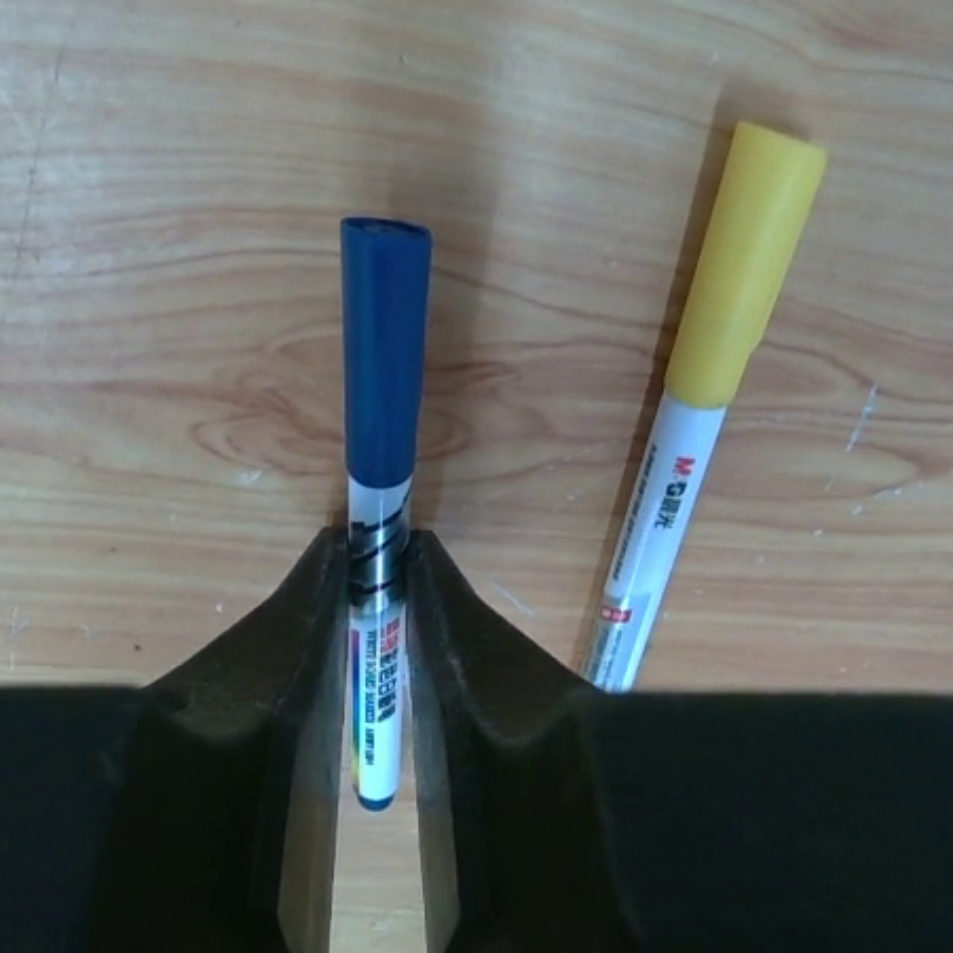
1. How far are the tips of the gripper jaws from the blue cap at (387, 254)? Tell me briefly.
The straight-line distance between the gripper tips and the blue cap at (387, 254) is 62 millimeters.
